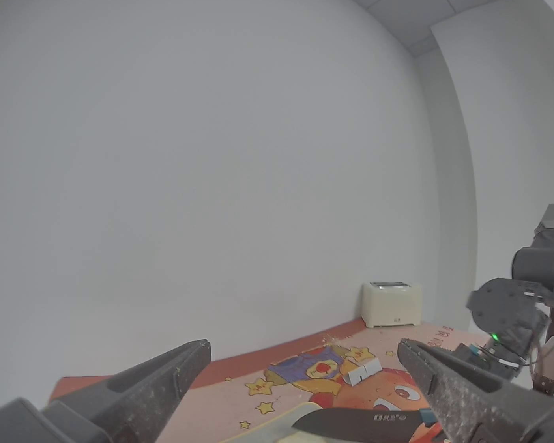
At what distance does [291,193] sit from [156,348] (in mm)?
600

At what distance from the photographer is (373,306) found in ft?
2.23

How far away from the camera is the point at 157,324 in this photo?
0.45 meters

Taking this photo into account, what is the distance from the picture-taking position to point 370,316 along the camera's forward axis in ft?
2.23

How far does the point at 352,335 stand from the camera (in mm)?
629

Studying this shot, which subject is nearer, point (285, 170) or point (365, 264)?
point (285, 170)

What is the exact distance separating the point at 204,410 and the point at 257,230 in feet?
1.55

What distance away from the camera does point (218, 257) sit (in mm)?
547

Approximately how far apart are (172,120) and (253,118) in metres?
0.25

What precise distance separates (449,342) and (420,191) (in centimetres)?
93.6

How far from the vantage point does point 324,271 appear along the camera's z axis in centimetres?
70.7

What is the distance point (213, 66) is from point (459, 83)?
1701 mm

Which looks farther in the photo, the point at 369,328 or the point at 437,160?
the point at 437,160

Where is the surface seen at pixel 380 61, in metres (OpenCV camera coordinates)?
(0.647, -1.090, 1.085)

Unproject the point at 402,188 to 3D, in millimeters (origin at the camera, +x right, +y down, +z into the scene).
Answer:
(684, -195, 1010)

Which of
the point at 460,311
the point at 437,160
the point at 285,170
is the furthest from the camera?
the point at 437,160

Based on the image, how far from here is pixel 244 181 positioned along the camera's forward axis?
1.998 feet

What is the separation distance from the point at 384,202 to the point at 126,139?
1.02 meters

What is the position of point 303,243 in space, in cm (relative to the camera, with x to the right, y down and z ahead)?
(8.9, 7.4, 68.1)

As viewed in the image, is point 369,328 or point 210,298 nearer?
point 210,298

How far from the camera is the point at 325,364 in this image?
467mm

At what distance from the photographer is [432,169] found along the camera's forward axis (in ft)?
4.10

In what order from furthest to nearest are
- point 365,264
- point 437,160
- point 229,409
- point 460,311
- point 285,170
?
point 437,160, point 460,311, point 365,264, point 285,170, point 229,409
